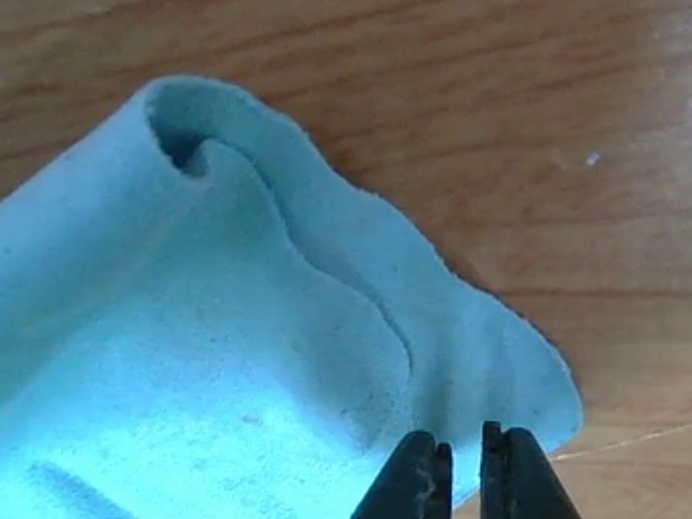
distance camera to the point at (564, 100) = 2.8 inches
proximity winner the point at (76, 465) vs the point at (237, 25) = the point at (237, 25)
the point at (623, 141) distance from lens = 2.8 inches
the point at (585, 131) observed depth = 2.8 inches
depth of the point at (456, 257) = 3.3 inches
the point at (312, 133) depth estimate = 3.0 inches
